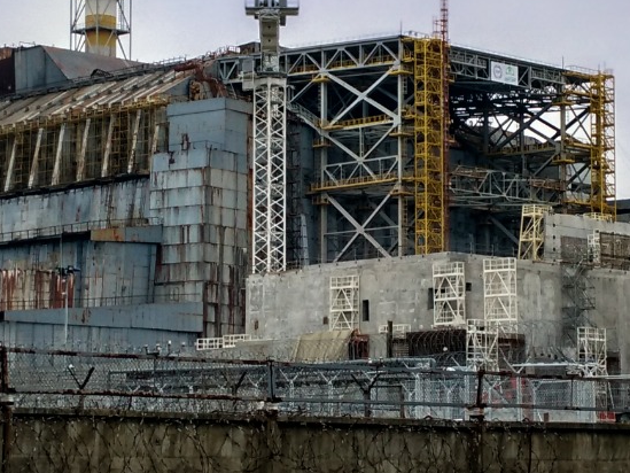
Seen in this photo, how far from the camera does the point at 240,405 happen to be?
39.7 meters

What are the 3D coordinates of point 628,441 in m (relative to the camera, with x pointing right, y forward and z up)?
(6.49, 38.07, -4.24)

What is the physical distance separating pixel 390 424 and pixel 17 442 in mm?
8088

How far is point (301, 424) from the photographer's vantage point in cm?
3211

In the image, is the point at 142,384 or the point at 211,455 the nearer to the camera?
the point at 211,455

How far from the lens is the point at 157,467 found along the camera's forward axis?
30063mm

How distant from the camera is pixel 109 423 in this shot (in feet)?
97.1

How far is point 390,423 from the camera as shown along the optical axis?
33659 mm

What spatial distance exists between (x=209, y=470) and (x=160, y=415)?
1389mm

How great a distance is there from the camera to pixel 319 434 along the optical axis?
32.5m

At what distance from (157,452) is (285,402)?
6.17 meters

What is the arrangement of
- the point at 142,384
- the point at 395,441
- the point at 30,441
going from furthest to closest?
the point at 142,384 > the point at 395,441 > the point at 30,441

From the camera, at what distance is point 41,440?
28.7 meters

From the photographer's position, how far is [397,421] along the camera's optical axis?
1329 inches

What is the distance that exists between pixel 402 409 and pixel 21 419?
27.9 feet

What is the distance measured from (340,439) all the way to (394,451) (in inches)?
57.2

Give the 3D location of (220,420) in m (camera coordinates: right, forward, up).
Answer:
(-1.60, 30.91, -3.13)

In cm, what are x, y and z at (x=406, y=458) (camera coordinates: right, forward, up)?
(170, 3400, -413)

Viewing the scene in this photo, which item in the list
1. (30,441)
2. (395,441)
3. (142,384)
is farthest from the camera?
(142,384)

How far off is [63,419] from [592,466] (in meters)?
12.9

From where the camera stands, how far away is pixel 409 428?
34084 mm
